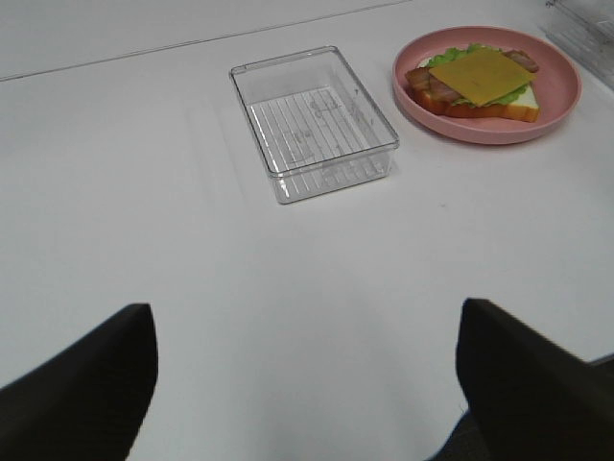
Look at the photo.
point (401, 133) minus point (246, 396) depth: 185 millimeters
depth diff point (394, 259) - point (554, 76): -139 millimeters
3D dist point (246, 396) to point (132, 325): 275 millimeters
